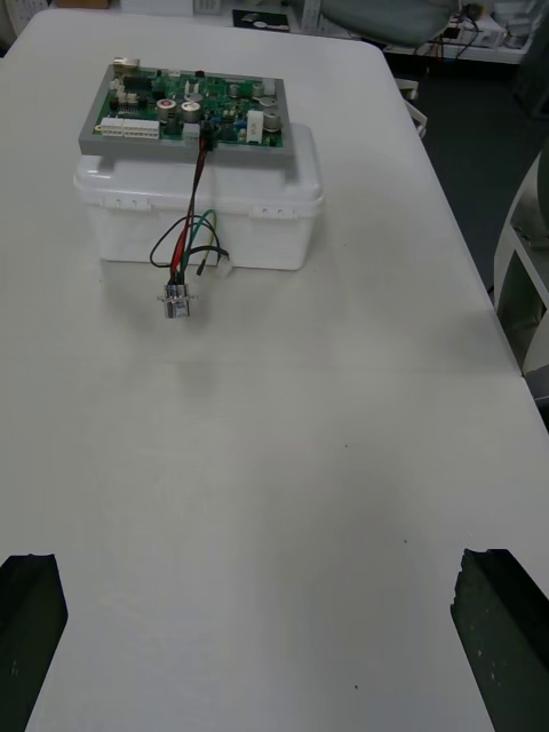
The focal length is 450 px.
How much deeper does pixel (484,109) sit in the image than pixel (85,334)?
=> approximately 1969 mm
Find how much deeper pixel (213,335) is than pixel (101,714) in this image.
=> approximately 190 mm
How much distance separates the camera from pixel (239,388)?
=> approximately 437 mm
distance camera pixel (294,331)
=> approximately 488 mm
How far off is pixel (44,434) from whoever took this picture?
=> approximately 388 mm
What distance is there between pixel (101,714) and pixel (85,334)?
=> approximately 317 mm
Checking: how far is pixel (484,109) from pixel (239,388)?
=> approximately 2719 mm
